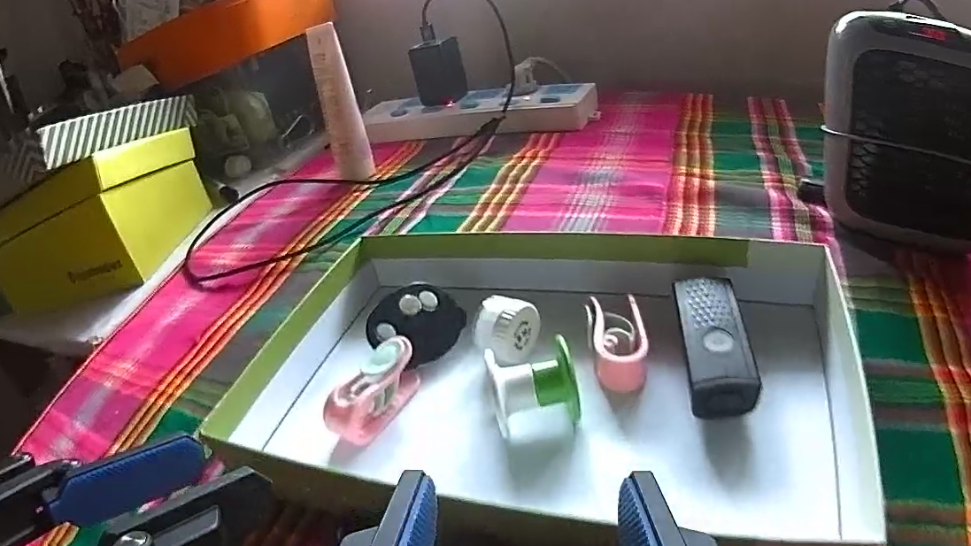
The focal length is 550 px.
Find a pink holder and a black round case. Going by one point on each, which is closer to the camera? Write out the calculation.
Pink holder: pixel (372, 396), depth: about 21.4 cm
Black round case: pixel (415, 321), depth: about 24.4 cm
Comparison: 21.4 < 24.4
Answer: pink holder
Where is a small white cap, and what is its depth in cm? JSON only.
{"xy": [506, 321], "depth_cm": 22.4}
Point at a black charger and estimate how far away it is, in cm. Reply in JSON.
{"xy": [439, 71], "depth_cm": 48.6}
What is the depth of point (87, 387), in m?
0.300
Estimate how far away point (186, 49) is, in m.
0.456
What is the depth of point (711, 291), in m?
0.220
